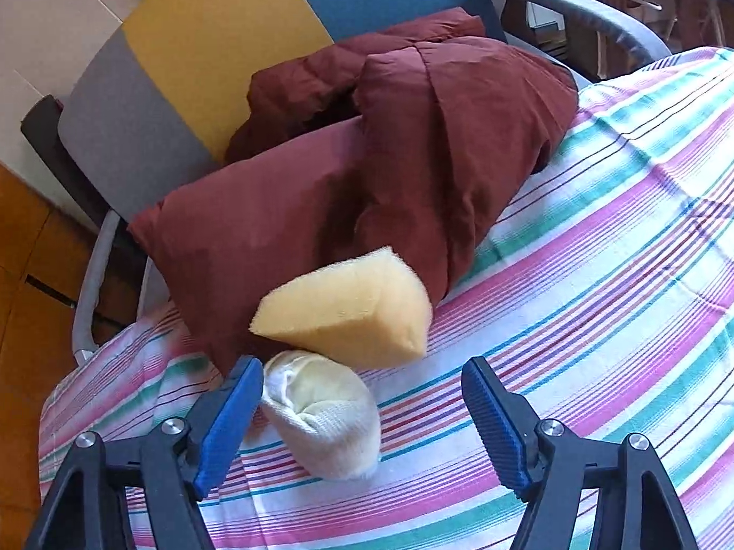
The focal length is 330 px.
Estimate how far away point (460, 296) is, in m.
0.19
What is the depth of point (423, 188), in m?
0.17
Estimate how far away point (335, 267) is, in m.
0.15
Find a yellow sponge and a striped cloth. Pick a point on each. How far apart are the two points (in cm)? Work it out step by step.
Yellow sponge: at (361, 311), depth ≈ 13.0 cm
Striped cloth: at (625, 294), depth ≈ 14.5 cm
Gap in the image plane ≈ 15.4 cm
Depth gap = 14.5 − 13.0 = 1.5 cm
Straight-line distance = √(gap in the image plane² + depth gap²) = √(15.4² + 1.5²) = 15.5 cm
